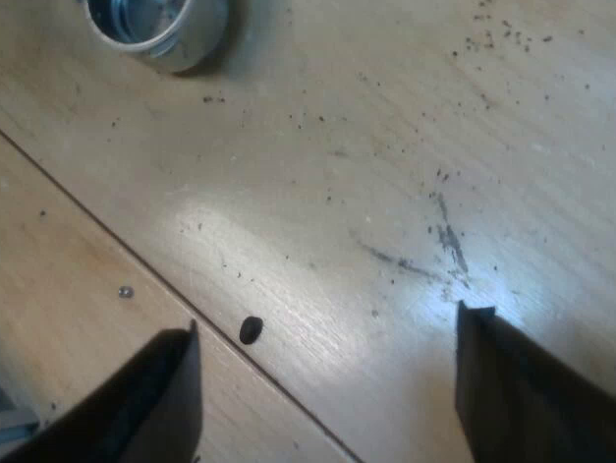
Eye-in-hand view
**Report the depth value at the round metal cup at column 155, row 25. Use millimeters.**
Roughly 290 millimeters

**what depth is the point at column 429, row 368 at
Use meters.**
Roughly 0.226 meters

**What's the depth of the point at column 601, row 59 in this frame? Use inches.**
Roughly 8.6 inches

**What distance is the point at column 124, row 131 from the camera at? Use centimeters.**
Roughly 30.1 centimeters

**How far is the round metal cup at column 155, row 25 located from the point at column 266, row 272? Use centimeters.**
Roughly 13.2 centimeters

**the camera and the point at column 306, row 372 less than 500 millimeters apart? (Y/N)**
Y

